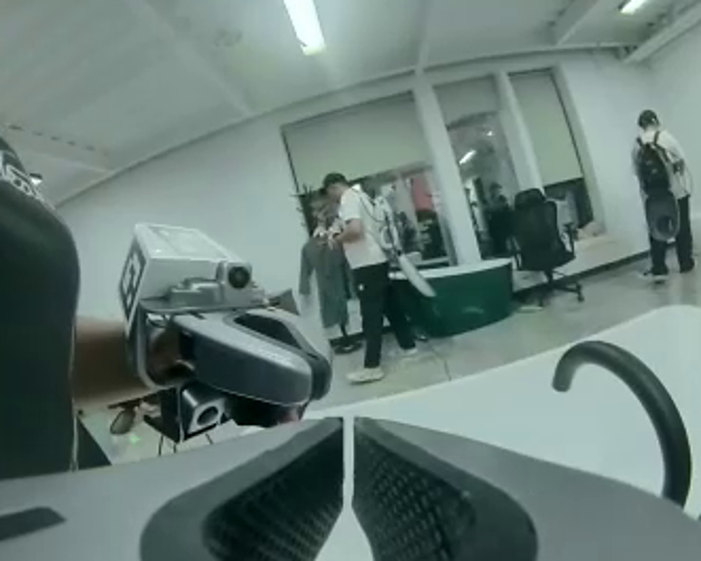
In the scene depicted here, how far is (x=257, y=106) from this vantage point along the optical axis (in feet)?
9.702

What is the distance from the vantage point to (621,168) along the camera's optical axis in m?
2.965

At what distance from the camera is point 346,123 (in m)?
3.265

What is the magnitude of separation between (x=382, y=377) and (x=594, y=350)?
2.287 m

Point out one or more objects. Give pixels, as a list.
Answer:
- tap [657,405]

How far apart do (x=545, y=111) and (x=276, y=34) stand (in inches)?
120.21

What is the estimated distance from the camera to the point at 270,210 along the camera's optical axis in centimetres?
331.5

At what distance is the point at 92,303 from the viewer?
3373 millimetres

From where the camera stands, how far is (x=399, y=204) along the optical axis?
3.404 m

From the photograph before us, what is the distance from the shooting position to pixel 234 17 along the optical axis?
1763 mm

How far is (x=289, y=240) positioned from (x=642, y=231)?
4234 mm

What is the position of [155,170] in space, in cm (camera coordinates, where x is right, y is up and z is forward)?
(-225.0, 124.2, 322.3)

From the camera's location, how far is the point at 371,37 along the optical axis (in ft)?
7.904

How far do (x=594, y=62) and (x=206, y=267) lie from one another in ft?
15.690

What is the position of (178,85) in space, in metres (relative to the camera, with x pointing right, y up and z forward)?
(-1.515, 1.686, 2.316)

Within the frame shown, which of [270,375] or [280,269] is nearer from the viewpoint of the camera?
[270,375]
